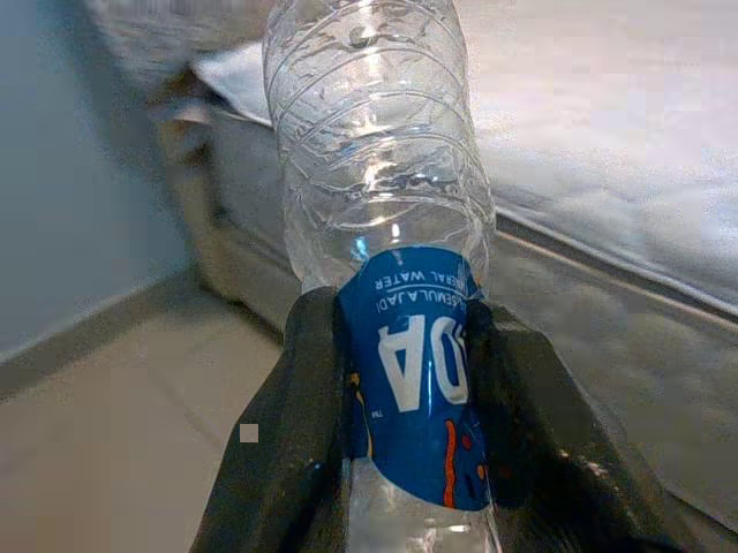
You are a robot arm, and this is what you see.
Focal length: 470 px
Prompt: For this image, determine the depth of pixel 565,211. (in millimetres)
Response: 398 millimetres

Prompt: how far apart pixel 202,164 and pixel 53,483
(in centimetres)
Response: 58.8 centimetres

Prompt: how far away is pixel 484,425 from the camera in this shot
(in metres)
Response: 0.076 metres

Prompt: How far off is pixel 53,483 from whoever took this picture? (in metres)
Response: 0.778 metres

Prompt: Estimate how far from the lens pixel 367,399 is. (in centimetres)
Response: 7.9 centimetres

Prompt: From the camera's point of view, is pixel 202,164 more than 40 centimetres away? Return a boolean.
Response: true

